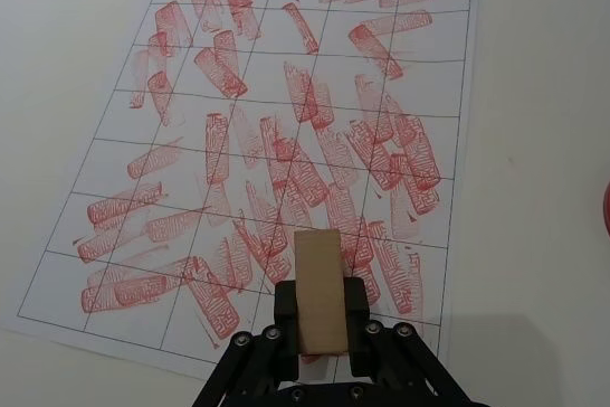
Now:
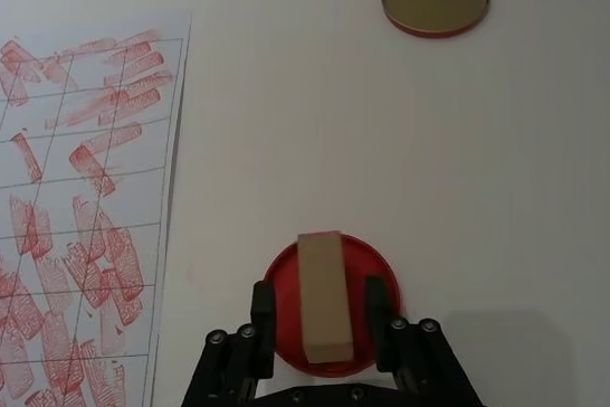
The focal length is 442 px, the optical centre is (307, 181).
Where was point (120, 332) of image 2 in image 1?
[413, 220]
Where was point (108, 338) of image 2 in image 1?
[400, 223]
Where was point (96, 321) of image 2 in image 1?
[386, 203]
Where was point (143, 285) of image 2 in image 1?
[439, 177]
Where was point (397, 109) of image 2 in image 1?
out of view
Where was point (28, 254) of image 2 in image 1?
[307, 123]
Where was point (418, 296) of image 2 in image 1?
out of view
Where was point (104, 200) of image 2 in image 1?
[390, 84]
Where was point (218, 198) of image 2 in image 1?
[524, 103]
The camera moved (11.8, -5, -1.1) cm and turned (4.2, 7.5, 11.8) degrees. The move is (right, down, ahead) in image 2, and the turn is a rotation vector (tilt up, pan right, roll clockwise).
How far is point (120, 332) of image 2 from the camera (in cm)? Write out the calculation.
Same point in image 1: (413, 220)
Lens distortion: small
Corrected for the turn = (413, 220) rotated by (-4.2, -7.5, -11.8) degrees = (363, 235)
Parallax in x = 363 - 120 = 243 px
Pixels from centre = 363 - 307 = 56 px
Depth = (focal length * move right - pixels from centre * move ahead) / parallax = (442 * 11.8 - 56 * (-1.1)) / 243 = (5215.6 - (-61.6)) / 243 = 5277.2 / 243 = 21.7 cm
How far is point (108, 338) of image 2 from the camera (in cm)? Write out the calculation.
Same point in image 1: (400, 223)
Lens distortion: small
Corrected for the turn = (400, 223) rotated by (-4.2, -7.5, -11.8) degrees = (352, 241)
Parallax in x = 352 - 108 = 244 px
Pixels from centre = 352 - 307 = 45 px
Depth = (focal length * move right - pixels from centre * move ahead) / parallax = (442 * 11.8 - 45 * (-1.1)) / 244 = (5215.6 - (-49.5)) / 244 = 5265.1 / 244 = 21.6 cm
